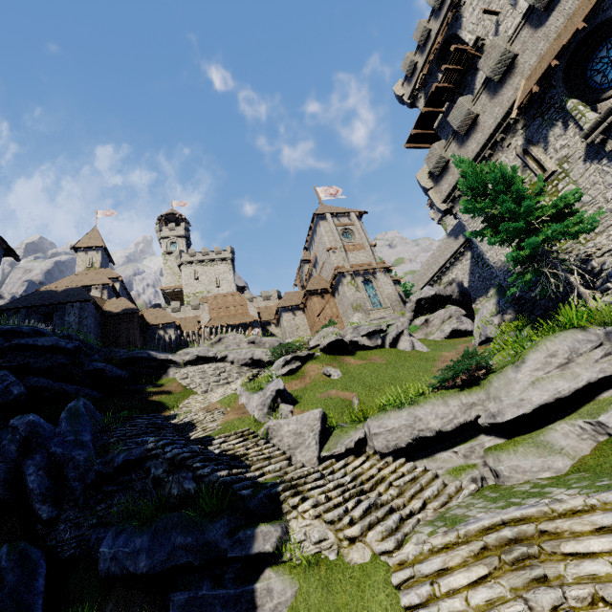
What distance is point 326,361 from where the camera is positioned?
18984 millimetres

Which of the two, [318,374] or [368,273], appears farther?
[368,273]

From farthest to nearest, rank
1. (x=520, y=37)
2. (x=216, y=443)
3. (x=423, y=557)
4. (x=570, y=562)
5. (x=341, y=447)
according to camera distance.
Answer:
(x=520, y=37) > (x=216, y=443) > (x=341, y=447) > (x=423, y=557) > (x=570, y=562)

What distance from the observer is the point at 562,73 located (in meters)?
14.5

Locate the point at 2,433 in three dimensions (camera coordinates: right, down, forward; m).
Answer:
(-13.12, 5.51, 13.22)

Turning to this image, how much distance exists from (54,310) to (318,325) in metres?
24.0

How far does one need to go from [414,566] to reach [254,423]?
337 inches

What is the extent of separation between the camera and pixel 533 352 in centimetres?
856

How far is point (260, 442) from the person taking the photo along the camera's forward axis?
1131cm

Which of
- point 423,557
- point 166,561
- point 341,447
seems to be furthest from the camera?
point 341,447

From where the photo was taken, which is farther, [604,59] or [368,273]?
[368,273]

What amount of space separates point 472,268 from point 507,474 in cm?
3408

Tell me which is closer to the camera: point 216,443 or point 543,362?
point 543,362

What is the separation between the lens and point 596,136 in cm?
1328

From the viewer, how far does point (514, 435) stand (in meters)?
8.38

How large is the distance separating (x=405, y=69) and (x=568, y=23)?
20.5 m

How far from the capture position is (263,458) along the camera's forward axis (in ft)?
33.2

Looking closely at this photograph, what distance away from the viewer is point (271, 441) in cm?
1153

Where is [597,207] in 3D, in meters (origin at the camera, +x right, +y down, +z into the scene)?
(13.27, -4.51, 13.95)

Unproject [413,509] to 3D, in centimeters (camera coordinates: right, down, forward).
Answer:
(256, 484, 728)

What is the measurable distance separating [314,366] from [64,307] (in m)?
22.8

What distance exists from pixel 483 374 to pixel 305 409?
7496 mm

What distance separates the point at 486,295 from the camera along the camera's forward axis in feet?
117
